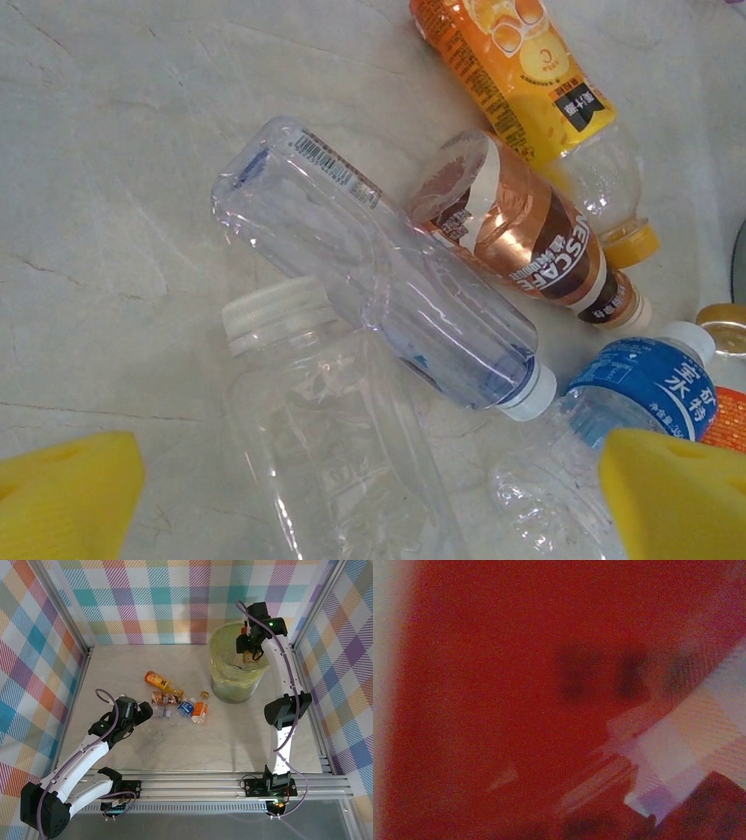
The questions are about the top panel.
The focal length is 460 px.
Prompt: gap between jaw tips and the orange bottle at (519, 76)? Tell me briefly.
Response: Estimated at 224 millimeters.

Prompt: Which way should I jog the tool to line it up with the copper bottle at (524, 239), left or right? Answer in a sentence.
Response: For the copper bottle at (524, 239), it's right.

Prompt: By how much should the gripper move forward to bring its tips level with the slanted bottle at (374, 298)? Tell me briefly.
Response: Estimated 101 millimeters.

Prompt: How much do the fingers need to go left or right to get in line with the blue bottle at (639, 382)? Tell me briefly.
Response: Probably 135 millimeters right.

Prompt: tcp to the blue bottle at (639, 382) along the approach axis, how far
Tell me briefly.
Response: Close to 112 millimeters.

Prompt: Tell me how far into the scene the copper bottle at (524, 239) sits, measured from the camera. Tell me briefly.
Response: Around 217 millimeters.

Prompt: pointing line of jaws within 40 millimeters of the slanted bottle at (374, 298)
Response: Yes.

